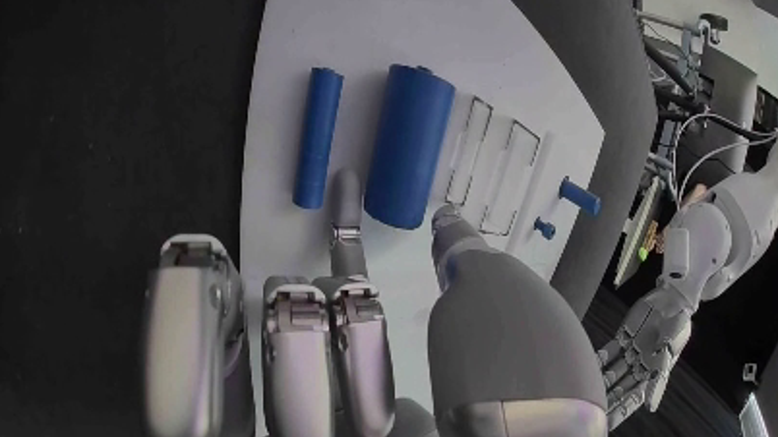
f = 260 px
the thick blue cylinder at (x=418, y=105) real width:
2.9cm.
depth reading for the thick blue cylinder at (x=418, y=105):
10.5cm.
